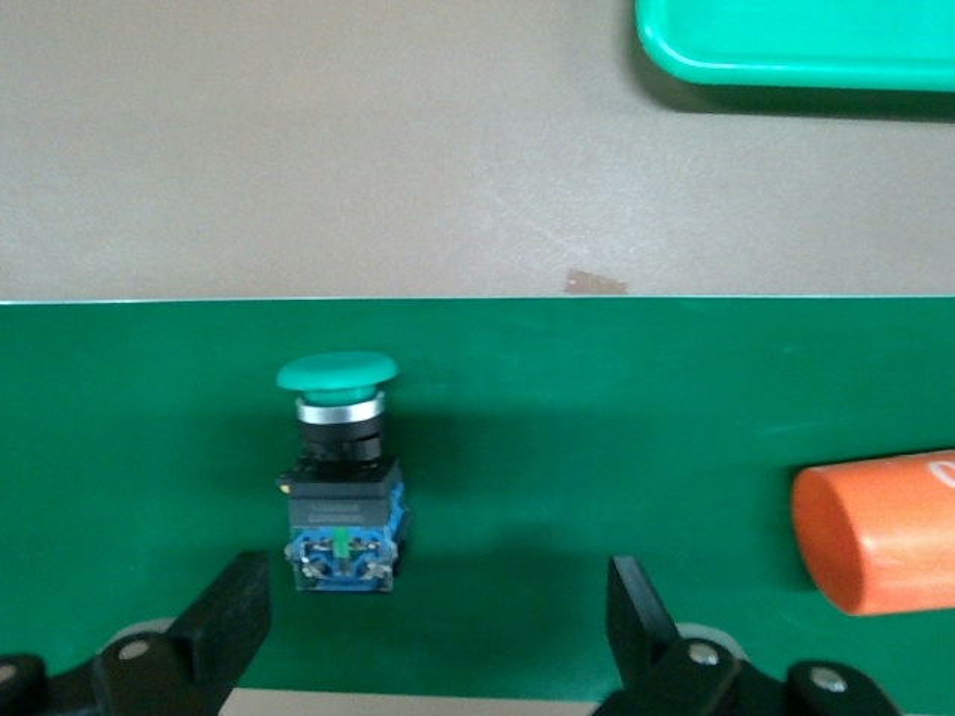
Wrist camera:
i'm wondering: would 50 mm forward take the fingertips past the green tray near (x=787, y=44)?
Nope.
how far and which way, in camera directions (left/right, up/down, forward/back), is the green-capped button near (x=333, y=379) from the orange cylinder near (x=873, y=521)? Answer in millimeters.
left 165; up 42; forward 13
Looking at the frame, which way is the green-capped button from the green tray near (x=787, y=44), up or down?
down
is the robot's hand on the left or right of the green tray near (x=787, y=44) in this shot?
left
